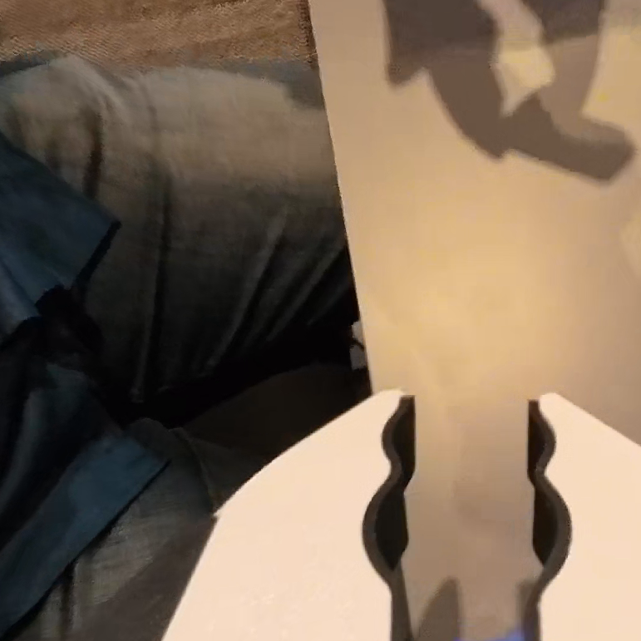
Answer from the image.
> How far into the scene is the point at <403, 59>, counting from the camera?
340mm
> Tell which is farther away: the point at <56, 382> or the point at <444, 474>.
the point at <56, 382>
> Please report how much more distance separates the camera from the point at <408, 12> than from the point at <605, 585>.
273mm
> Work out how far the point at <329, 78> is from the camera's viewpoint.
346mm
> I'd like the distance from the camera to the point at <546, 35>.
325mm
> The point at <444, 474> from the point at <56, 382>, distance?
288mm
